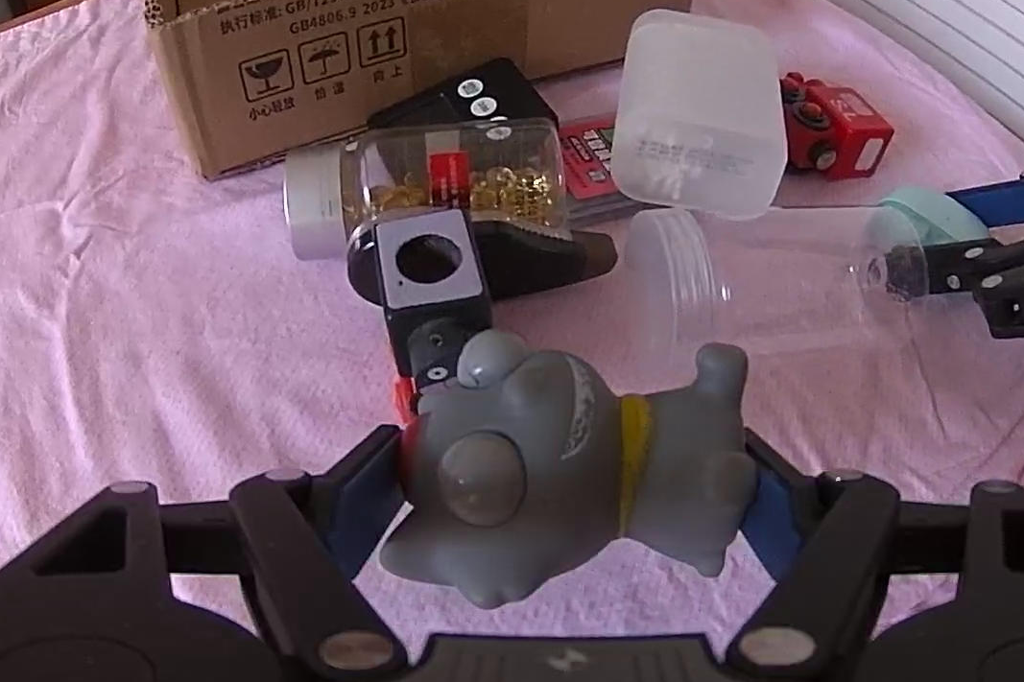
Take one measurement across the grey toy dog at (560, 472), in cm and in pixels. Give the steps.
True size ≈ 6.2 cm
Edges: (401, 462), (755, 486)
Apparent size = sqrt((755 - 401)^2 + (486 - 462)^2) = 355 px
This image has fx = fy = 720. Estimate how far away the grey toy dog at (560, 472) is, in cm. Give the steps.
Distance from the camera = focal length * true size / apparent size = 720 * 6.2 / 355 = 12.6 cm
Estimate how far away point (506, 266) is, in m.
0.23
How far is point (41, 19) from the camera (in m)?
0.36
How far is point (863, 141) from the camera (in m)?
0.29
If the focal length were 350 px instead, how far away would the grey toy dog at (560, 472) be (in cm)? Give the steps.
Distance from the camera = focal length * true size / apparent size = 350 * 6.2 / 355 = 6.1 cm
